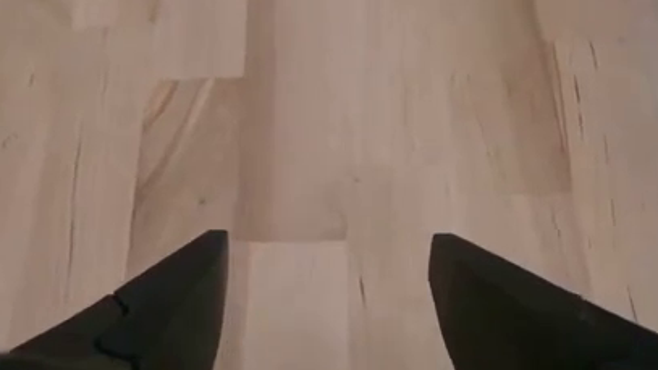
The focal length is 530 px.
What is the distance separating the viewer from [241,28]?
25.2 cm

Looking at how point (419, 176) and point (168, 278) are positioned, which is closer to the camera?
point (168, 278)

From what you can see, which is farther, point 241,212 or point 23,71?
point 23,71

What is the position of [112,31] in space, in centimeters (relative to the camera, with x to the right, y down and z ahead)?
(-10.9, -7.7, 25.4)

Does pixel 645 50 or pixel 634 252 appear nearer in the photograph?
pixel 634 252

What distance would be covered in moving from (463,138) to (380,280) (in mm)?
71

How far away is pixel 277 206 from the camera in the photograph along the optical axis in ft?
0.731

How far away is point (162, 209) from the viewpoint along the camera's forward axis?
22.3 cm

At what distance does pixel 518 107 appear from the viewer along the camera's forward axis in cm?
23.5

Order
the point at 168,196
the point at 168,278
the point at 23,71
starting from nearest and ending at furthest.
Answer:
the point at 168,278, the point at 168,196, the point at 23,71

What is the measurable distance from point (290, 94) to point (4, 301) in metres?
0.151

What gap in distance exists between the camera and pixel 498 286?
0.082 metres

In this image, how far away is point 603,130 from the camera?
231 millimetres

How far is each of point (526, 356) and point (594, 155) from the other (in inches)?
6.97

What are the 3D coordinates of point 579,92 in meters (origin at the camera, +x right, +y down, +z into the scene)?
(0.109, -0.041, 0.237)

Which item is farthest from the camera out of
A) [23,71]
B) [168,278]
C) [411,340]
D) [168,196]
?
[23,71]

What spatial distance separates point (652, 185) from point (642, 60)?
0.193 ft

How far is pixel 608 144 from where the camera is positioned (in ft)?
0.751

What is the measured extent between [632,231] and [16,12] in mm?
306

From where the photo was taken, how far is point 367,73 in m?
0.242

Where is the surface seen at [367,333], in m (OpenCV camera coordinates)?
(0.014, 0.057, 0.206)

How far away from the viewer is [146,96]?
0.241m

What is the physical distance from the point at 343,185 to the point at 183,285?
0.495 ft
